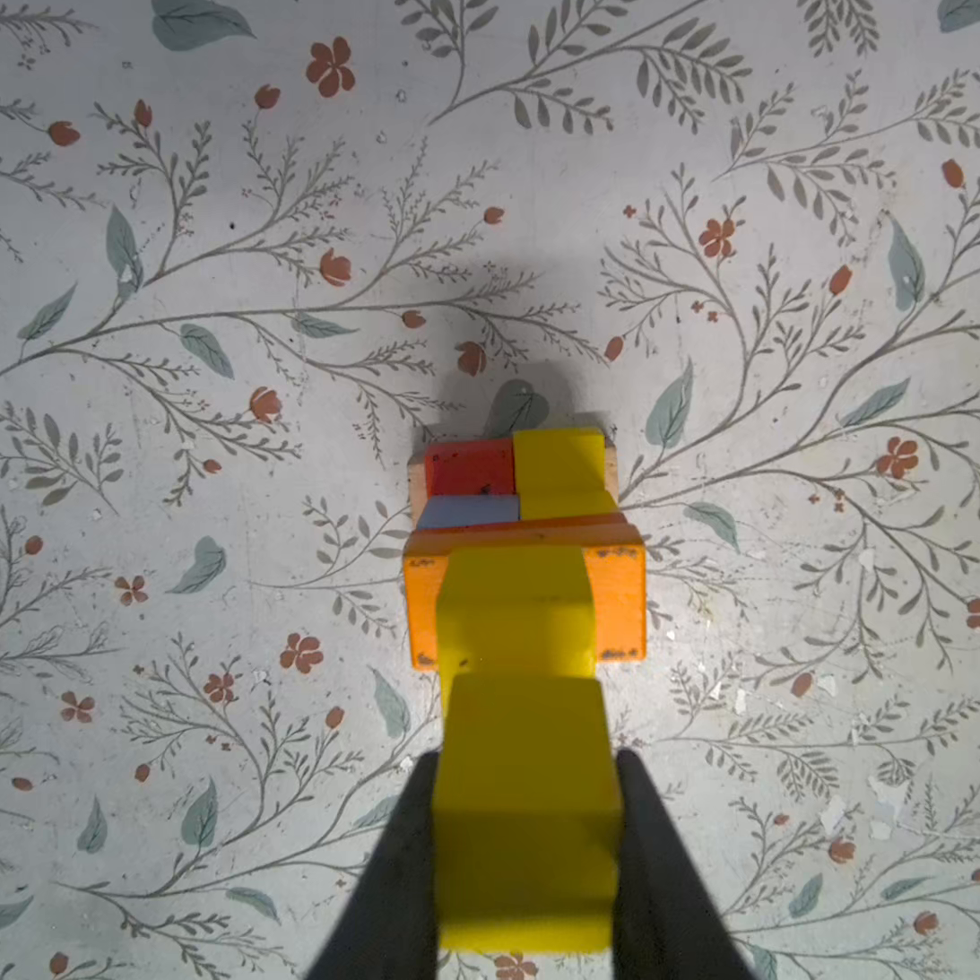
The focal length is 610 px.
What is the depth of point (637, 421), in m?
0.228
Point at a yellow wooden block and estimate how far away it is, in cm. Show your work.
Position in the image: (515, 608)
Opposite edges: (438, 629), (595, 619)
Size in the image = √((595 - 438)² + (629 - 619)²) = 157 px
Actual size ≈ 3.0 cm
Distance = focal length × actual size / size in the image = 610 × 3.0 / 157 = 11.7 cm
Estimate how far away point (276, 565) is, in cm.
23.4
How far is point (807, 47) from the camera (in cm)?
20.5
